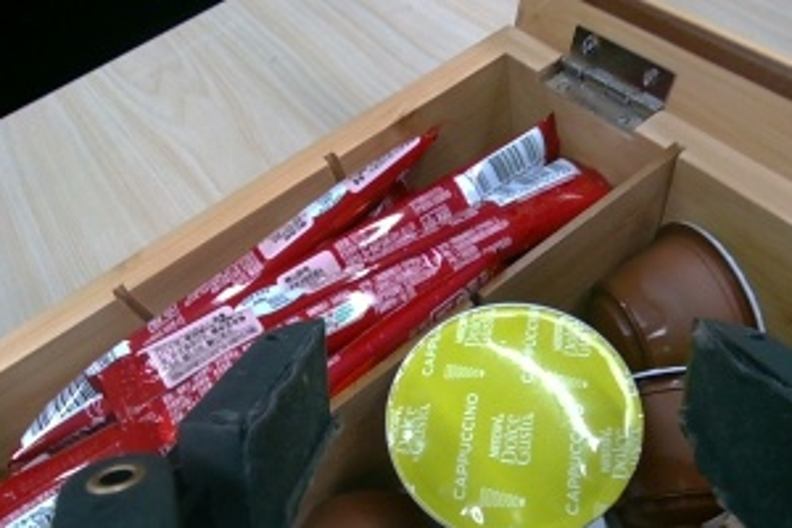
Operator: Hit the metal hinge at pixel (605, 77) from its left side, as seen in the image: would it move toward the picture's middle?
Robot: no
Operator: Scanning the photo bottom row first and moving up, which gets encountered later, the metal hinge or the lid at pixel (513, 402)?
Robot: the metal hinge
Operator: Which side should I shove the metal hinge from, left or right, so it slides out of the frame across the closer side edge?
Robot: left
